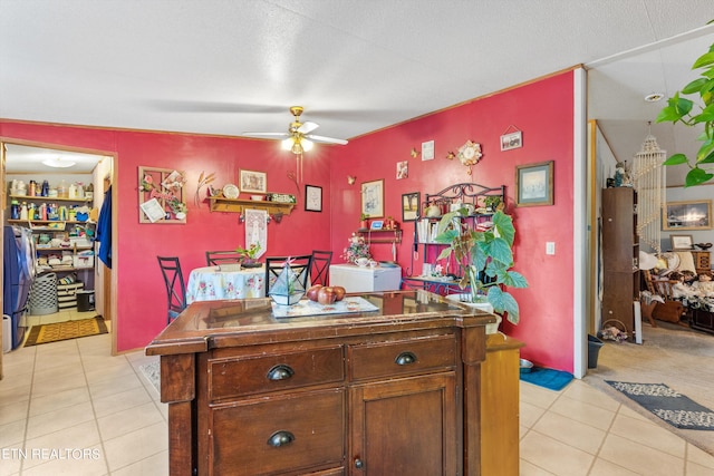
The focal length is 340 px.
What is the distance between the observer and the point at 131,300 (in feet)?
12.4

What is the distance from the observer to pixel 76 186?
18.5ft

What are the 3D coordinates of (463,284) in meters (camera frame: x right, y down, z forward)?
(0.57, 0.25, 1.81)

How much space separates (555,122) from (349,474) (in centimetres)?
314

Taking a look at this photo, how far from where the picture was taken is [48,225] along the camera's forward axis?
5.45 metres

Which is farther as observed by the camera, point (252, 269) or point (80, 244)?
point (80, 244)

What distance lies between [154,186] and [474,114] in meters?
3.67

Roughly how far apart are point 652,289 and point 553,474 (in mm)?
4476

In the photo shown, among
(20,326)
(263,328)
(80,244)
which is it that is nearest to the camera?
(263,328)

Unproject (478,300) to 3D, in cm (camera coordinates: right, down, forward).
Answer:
(64, 33, 180)

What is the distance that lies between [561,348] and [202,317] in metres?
2.99

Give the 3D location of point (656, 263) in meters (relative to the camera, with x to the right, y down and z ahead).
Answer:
(4.24, 0.36, 4.80)

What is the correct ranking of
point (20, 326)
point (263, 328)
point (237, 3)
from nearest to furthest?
point (263, 328), point (237, 3), point (20, 326)

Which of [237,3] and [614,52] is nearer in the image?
[237,3]

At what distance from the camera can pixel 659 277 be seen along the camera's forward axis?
5.04 meters

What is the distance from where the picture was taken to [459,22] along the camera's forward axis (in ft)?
7.25

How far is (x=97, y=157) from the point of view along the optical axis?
4848 millimetres

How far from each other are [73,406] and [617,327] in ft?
17.7

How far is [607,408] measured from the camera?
2.42 meters

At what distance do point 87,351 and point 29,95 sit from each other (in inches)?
101

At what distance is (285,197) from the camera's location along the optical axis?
4.81 meters

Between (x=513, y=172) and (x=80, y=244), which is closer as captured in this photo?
(x=513, y=172)

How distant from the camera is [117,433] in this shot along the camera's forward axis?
217 cm
